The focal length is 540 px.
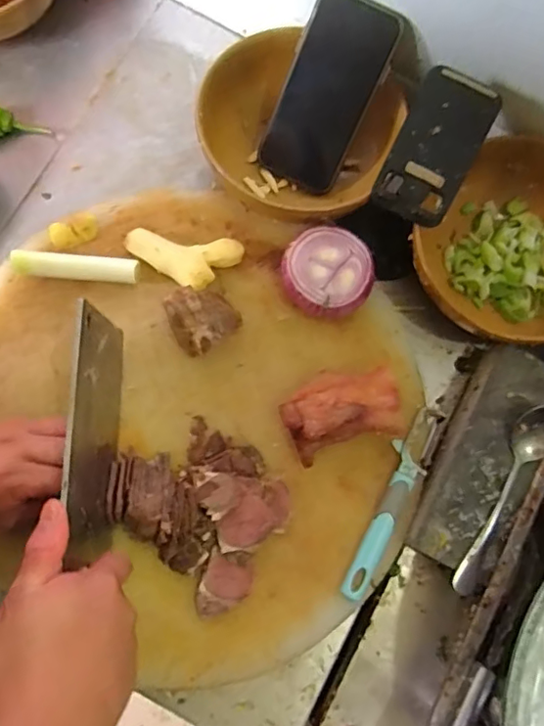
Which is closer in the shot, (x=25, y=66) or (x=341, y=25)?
(x=341, y=25)

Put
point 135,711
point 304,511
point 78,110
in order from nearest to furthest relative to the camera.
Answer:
1. point 304,511
2. point 78,110
3. point 135,711

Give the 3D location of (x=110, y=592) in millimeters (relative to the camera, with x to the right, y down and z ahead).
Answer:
(-100, 142, 338)

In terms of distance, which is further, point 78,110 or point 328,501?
point 78,110

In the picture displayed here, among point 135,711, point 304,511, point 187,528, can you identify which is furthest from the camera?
point 135,711

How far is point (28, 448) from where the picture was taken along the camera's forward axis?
0.40 metres

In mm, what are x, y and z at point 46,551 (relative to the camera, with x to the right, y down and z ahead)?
(-139, 116, 335)

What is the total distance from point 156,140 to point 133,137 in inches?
0.89

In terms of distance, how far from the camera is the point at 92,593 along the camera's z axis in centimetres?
32.6

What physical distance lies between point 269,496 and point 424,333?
0.22m

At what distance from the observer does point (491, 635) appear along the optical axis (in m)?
0.44

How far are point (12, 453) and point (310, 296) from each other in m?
0.26

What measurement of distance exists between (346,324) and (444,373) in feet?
0.36

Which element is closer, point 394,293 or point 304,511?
point 304,511

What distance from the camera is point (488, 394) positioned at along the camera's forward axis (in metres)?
0.48

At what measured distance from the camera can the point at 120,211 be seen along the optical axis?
0.50 m

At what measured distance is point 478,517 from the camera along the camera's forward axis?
0.46 m

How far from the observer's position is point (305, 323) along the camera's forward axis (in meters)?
0.50

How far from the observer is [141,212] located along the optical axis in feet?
1.66

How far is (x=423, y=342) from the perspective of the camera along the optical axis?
1.736ft

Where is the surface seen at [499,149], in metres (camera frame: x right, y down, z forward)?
(0.207, -0.194, 0.495)

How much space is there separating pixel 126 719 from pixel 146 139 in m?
1.20

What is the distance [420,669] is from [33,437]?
0.40 meters
